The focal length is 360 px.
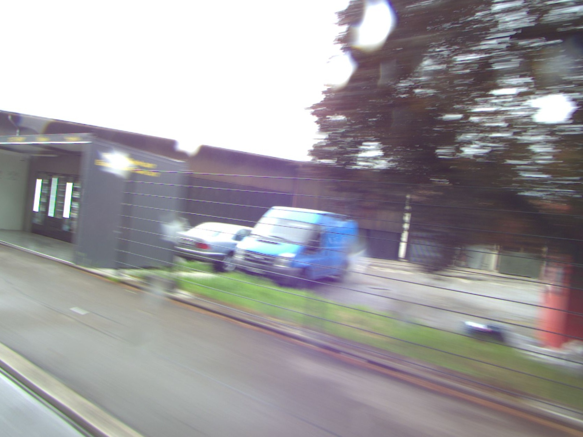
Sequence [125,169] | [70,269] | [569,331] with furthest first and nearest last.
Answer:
[125,169] → [70,269] → [569,331]

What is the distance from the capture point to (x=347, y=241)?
12.4m

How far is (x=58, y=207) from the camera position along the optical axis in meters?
12.2

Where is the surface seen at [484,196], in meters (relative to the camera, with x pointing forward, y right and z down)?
(4.06, 2.16, -0.23)

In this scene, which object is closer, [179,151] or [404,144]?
[404,144]

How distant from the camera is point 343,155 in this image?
544 centimetres

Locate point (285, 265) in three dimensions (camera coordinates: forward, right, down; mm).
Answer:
(9189, -149, 1165)

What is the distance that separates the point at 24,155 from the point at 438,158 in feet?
39.4

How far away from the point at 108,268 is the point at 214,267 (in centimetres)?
474

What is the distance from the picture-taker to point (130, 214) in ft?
25.1

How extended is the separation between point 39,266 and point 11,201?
5.92 m

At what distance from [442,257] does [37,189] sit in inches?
465

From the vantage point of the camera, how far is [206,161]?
24699 millimetres

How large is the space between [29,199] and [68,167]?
2386 mm

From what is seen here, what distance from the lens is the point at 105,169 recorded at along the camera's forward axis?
7.26 meters

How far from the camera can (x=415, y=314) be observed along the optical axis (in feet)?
29.3

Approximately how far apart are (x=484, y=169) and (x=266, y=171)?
21.9m

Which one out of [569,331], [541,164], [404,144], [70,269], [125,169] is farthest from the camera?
[125,169]

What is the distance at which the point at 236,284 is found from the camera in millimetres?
7811

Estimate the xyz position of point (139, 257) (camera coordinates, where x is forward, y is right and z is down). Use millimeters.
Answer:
(8121, -3471, 851)

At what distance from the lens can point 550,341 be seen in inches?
268
